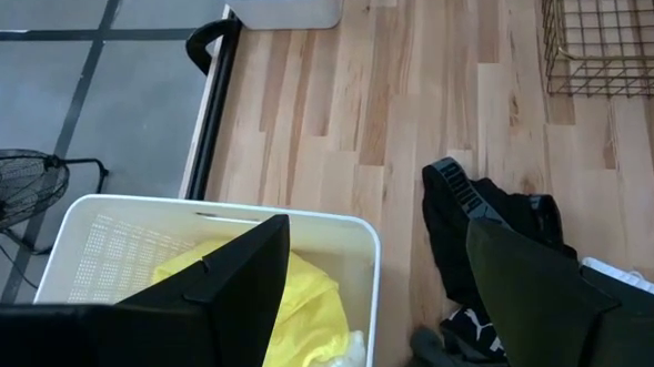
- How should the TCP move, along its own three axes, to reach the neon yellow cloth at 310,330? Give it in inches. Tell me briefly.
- It's 2.1 inches left, 9.4 inches down and 8.5 inches forward.
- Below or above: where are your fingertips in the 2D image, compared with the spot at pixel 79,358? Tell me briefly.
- The fingertips appear above the spot at pixel 79,358 in the 2D image.
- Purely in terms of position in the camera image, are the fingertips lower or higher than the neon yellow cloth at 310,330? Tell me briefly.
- The fingertips are higher in the camera image.
